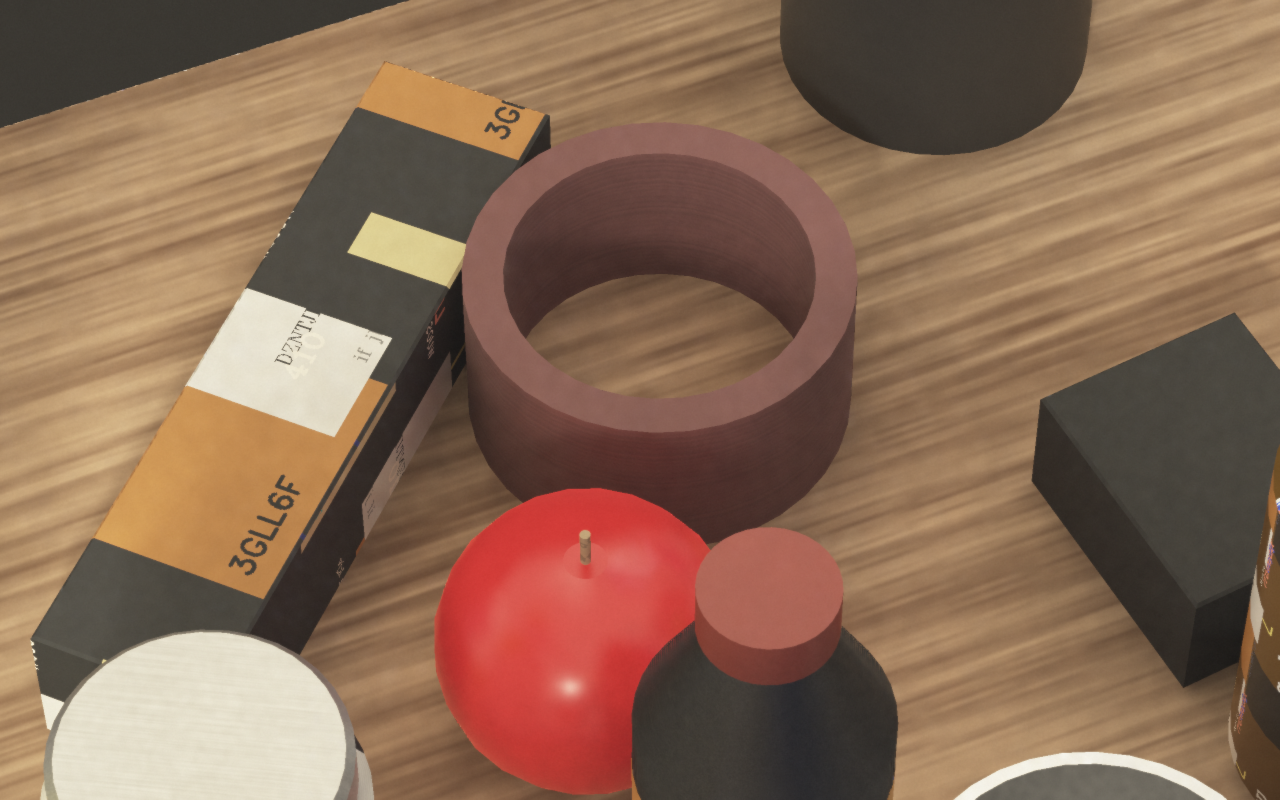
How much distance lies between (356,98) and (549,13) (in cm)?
5.9

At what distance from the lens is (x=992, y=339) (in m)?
1.19

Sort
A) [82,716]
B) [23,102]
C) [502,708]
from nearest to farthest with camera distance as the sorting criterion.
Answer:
1. [82,716]
2. [502,708]
3. [23,102]

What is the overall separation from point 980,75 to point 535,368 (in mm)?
156

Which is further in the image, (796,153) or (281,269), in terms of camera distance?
(796,153)

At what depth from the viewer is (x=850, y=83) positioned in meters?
1.21

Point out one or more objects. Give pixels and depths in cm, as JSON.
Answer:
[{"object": "box", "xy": [1170, 485], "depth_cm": 111.4}]

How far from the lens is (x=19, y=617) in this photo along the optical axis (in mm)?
1135

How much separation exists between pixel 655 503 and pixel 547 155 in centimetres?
9.4

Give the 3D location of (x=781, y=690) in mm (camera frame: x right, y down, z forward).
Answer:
(29, 59, 953)

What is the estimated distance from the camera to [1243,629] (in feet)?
3.65

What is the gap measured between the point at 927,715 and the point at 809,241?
0.12 meters

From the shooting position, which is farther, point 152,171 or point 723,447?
point 152,171

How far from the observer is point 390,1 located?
1.60 metres

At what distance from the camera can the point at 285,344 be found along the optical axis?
1134 mm

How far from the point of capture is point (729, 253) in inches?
46.61

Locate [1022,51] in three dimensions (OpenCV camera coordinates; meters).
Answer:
(0.098, -0.089, 1.196)

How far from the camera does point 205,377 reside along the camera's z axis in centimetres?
112.8
